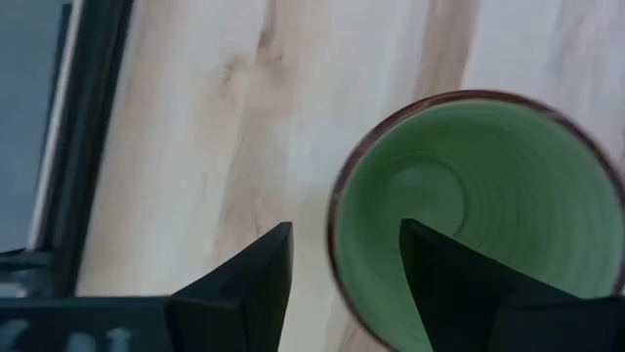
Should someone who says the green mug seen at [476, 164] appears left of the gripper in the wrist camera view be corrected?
yes

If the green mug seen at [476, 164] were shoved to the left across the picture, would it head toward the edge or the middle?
the middle

